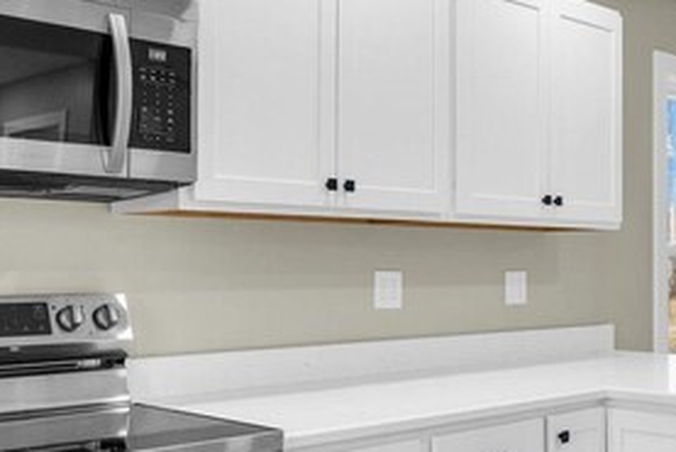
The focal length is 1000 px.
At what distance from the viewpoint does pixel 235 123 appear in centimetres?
243

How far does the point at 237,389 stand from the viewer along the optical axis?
2.76 metres

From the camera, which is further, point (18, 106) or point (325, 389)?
point (325, 389)

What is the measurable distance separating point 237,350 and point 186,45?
923 mm

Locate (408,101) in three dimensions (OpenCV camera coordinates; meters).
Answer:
(0.20, -0.35, 2.87)

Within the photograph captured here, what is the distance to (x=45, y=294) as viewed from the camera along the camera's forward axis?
2.39 metres

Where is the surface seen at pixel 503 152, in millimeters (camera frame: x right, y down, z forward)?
(514, -227, 3150)

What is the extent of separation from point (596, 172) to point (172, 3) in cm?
180

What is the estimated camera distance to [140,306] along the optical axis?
2.60 meters

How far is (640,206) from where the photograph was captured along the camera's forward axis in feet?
14.4

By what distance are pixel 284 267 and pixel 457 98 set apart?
719 mm

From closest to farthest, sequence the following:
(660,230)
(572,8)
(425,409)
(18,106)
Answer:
(18,106) → (425,409) → (572,8) → (660,230)

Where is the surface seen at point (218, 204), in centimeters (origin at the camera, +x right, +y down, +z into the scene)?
(-29, -5, 238)

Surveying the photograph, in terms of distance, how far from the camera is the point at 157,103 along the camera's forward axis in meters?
2.22

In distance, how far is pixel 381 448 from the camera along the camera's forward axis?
2279 mm

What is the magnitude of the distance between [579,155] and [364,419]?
153 centimetres

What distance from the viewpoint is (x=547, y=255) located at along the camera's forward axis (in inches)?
154

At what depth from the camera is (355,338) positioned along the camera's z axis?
3.14m

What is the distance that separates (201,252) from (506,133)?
1.05 metres

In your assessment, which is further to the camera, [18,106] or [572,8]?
[572,8]

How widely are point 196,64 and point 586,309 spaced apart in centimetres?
234

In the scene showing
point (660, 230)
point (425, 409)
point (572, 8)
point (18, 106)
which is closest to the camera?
point (18, 106)
